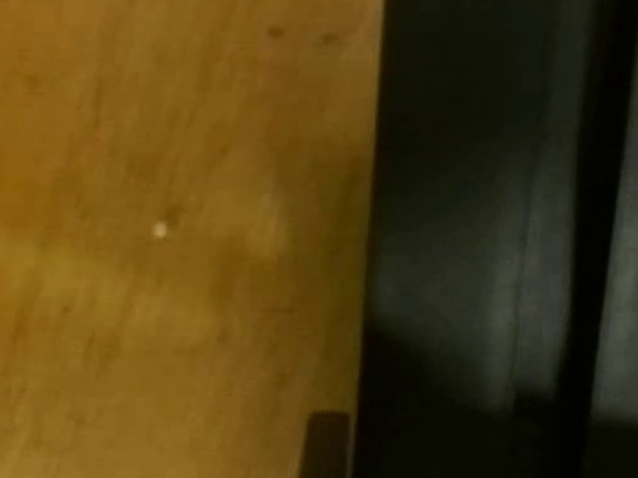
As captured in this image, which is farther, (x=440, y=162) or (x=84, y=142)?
(x=84, y=142)

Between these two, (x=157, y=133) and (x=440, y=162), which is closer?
(x=440, y=162)

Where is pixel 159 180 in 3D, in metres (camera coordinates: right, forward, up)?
(-0.031, 0.187, 0.011)

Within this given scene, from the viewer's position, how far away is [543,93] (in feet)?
0.423

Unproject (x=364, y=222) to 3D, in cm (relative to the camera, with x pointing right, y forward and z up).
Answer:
(0.9, 18.9, 0.3)

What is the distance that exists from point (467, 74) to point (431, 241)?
0.023 m

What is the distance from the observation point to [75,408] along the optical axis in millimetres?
187

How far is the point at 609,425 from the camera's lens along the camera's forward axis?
0.137 m

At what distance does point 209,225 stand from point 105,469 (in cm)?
5.4

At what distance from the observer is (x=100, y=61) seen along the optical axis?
0.186 metres

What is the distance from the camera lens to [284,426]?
0.620 ft

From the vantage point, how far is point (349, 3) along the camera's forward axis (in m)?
0.188

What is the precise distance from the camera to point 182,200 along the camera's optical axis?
187mm

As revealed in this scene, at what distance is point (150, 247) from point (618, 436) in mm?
98

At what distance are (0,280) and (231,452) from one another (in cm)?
5.7

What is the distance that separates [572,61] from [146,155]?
0.089m

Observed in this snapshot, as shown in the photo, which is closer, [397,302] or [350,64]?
[397,302]

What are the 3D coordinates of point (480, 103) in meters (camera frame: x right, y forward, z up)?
(0.022, 0.129, 0.018)

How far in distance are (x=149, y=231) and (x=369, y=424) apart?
0.071m

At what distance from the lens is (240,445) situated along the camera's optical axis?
189 mm

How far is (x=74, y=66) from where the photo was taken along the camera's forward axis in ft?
0.611
